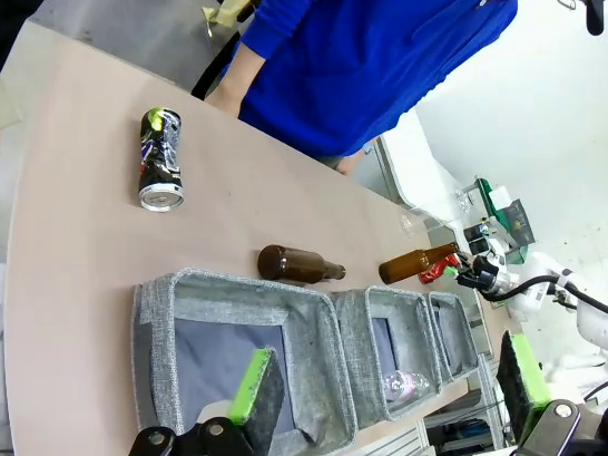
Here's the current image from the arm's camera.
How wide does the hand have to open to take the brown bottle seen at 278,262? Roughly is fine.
5 cm, roughly.

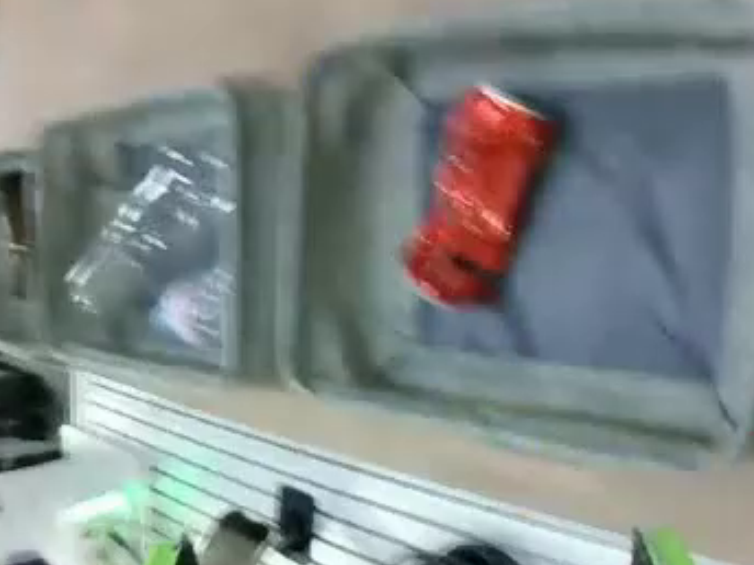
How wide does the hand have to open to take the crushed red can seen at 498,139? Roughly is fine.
5 cm, roughly.

